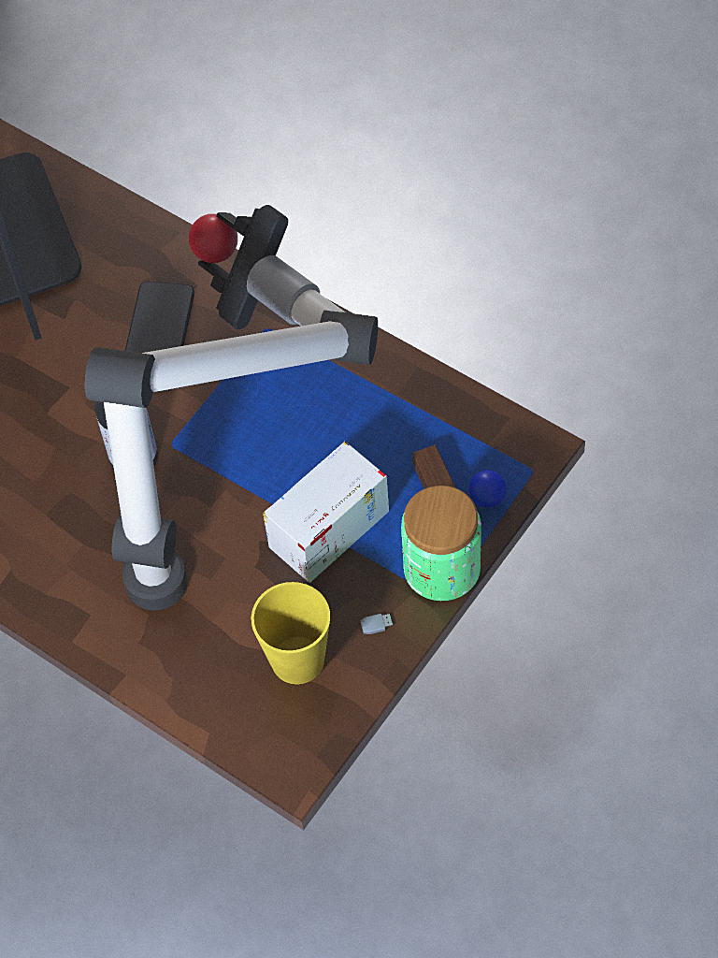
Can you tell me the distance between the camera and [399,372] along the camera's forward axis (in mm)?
2404

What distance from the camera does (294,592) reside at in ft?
7.083

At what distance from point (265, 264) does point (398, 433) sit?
27.0 centimetres

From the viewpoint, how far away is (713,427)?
3.091 m

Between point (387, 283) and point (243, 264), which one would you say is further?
point (387, 283)

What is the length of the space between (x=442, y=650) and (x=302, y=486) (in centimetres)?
75.0

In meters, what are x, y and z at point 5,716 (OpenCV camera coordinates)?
(-0.512, 0.343, 2.899)

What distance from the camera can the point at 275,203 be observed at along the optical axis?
335.1cm

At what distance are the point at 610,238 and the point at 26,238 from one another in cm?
112.9

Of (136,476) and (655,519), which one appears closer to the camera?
(136,476)

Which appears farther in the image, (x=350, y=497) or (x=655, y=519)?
(x=655, y=519)

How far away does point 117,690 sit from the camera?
86.99 inches

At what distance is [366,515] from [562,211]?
1.200 m

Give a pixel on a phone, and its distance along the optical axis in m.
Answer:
(160, 316), 2.452 m

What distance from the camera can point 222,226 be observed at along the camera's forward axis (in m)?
2.279

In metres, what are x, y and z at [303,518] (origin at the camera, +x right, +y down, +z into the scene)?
(-0.061, 0.044, 2.213)

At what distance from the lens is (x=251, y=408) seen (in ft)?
7.833

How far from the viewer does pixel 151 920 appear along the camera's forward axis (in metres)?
2.735
